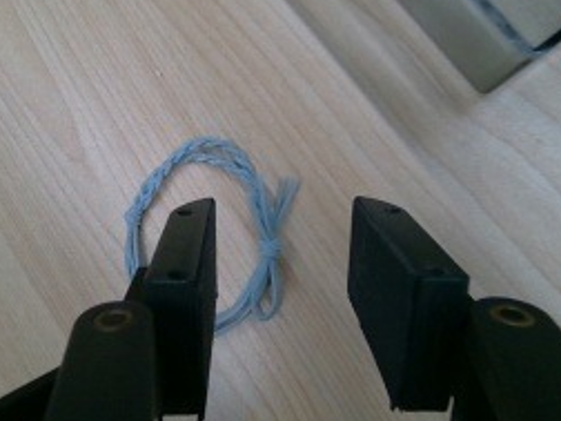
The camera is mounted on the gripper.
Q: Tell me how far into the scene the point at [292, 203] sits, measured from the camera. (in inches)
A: 6.0 inches
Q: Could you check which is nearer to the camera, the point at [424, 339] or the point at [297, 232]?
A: The point at [424, 339]
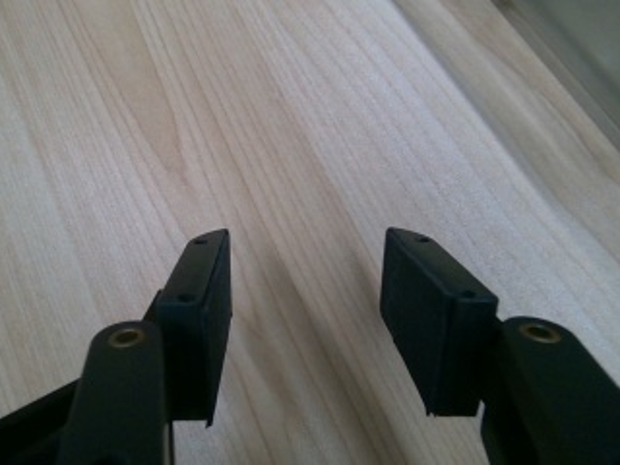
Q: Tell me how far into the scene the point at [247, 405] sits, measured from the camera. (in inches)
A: 4.4 inches
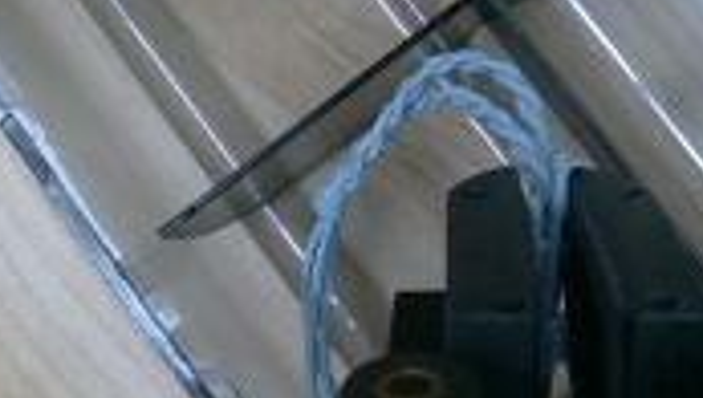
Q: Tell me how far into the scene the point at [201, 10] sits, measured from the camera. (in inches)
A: 6.3 inches
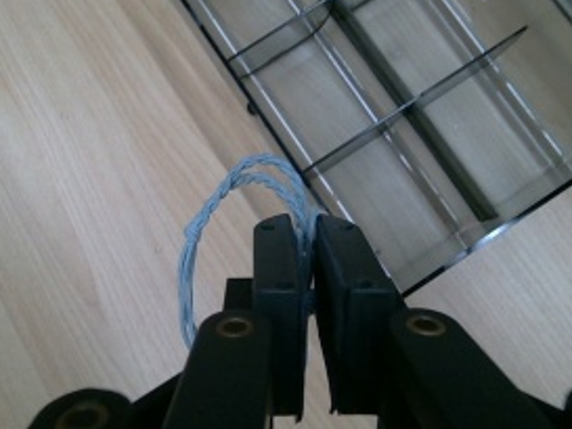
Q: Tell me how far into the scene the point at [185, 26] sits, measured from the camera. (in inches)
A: 8.8 inches
